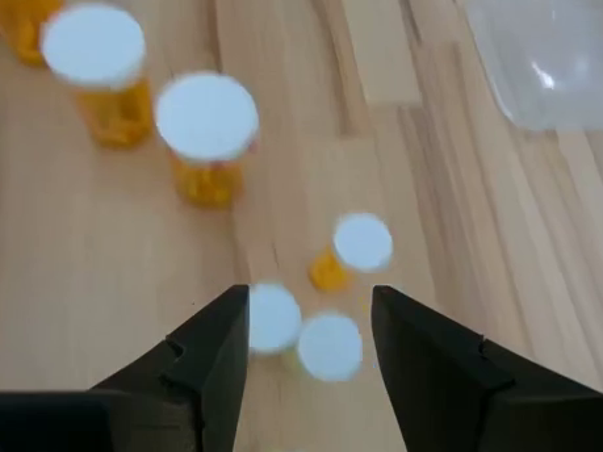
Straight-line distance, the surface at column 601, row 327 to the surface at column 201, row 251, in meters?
about 0.243 m
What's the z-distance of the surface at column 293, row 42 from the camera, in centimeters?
about 29.3 cm
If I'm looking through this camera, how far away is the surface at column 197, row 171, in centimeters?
about 19.7 cm
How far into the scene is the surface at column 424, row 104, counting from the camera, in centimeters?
about 29.7 cm
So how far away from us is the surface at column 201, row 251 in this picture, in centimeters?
about 23.2 cm
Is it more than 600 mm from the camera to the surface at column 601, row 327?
no
